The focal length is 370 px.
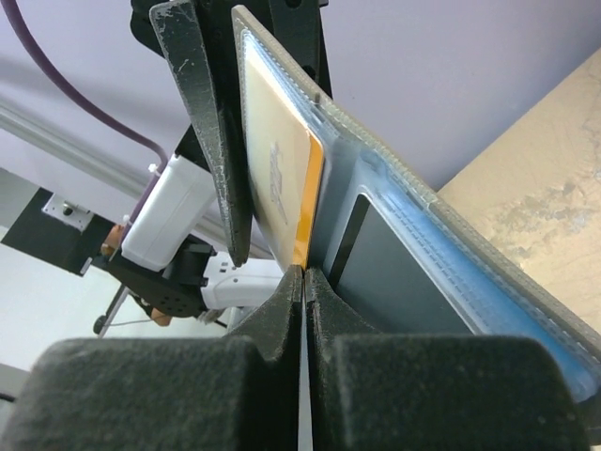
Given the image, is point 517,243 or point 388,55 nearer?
point 517,243

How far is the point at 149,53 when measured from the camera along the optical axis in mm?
561

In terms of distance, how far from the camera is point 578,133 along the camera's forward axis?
484mm

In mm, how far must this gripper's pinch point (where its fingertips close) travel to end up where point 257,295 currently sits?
326

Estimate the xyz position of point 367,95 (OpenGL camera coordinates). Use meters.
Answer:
(0.099, 0.220, -0.600)

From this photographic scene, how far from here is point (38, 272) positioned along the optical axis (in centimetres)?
251.8

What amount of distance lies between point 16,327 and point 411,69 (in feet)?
9.172

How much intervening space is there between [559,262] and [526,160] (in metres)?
0.183

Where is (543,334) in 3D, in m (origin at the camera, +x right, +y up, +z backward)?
(0.042, -0.019, -0.065)

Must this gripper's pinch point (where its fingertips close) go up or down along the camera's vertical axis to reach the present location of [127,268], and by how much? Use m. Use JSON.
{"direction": "down", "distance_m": 0.027}

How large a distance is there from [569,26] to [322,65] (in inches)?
21.60

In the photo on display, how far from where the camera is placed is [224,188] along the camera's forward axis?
165mm

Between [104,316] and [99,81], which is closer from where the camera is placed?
[99,81]

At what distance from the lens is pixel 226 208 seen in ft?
0.538

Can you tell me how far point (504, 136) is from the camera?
0.599m

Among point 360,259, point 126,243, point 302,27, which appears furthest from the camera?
point 126,243

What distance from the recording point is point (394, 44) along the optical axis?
550 mm

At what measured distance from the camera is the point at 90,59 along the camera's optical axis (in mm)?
573

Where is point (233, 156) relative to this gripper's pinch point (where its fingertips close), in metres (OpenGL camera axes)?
(-0.033, 0.050, -0.023)

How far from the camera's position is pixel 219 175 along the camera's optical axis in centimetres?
16.7

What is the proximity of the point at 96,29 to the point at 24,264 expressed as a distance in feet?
8.515

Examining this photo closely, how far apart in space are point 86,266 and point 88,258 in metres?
0.023

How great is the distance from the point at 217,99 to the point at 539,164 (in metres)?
0.502

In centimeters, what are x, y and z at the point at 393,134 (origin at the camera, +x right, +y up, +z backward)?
(15.3, 16.7, -64.5)

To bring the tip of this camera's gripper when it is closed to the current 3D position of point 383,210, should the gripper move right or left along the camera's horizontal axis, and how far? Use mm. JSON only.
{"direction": "right", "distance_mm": 21}

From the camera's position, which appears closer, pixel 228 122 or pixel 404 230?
pixel 404 230

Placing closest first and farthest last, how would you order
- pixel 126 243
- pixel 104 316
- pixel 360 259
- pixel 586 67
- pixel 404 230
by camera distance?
pixel 404 230 → pixel 360 259 → pixel 126 243 → pixel 586 67 → pixel 104 316
